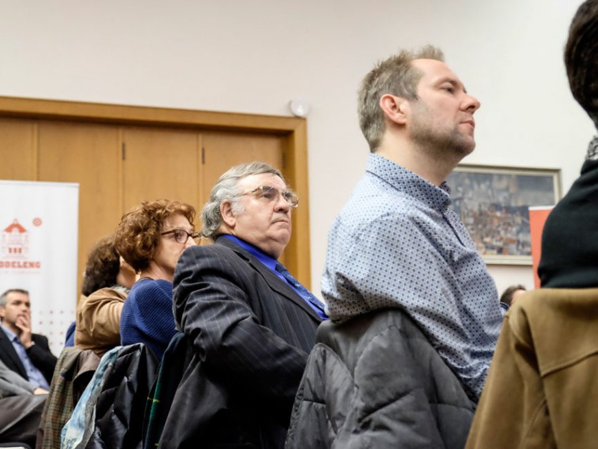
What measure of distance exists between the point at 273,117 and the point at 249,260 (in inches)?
151

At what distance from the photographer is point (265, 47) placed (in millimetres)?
6326

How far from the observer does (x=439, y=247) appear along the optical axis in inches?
64.3

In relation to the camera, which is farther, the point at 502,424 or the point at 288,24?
the point at 288,24

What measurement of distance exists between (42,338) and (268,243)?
11.1 ft

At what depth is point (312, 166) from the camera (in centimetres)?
633

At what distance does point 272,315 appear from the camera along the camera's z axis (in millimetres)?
2382

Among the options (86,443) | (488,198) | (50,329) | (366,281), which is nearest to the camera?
(366,281)

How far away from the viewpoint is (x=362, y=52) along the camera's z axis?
21.7 ft

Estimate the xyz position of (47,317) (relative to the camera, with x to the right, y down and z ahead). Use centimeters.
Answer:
(-171, 63, 571)

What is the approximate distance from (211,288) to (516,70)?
5.33 metres

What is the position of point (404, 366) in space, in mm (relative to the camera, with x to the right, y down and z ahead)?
(178, 239, 1441)

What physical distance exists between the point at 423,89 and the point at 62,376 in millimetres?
2043

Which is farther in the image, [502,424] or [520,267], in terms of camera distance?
[520,267]

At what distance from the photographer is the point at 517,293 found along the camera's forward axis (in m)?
4.98

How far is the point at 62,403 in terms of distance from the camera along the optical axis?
3367mm

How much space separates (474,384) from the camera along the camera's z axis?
1.53 meters

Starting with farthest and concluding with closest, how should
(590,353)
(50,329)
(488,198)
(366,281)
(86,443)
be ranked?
(488,198), (50,329), (86,443), (366,281), (590,353)

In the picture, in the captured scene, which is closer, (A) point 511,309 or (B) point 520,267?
(A) point 511,309

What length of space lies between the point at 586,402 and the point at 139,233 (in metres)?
2.40

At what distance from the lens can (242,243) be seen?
2764 millimetres

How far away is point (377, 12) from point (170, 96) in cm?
185

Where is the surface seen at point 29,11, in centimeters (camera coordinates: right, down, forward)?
(-186, -147, 575)
